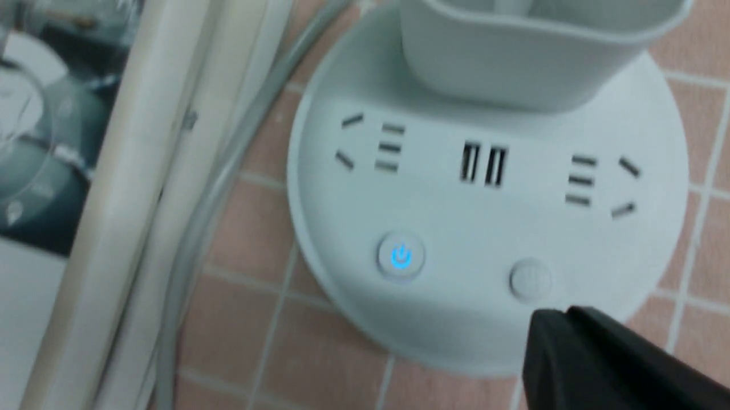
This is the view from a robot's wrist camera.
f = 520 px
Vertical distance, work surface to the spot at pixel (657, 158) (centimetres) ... 2.8
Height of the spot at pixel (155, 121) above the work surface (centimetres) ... 2.7
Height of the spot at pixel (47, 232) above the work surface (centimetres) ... 3.6
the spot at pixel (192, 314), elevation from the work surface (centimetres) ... 0.0
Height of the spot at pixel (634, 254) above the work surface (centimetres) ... 2.8
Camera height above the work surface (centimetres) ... 20.2
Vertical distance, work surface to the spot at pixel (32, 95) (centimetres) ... 3.7
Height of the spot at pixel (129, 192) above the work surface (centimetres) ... 2.7
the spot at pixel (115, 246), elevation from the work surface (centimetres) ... 2.6
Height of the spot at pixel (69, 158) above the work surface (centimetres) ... 3.6
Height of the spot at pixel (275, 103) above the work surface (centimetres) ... 0.0
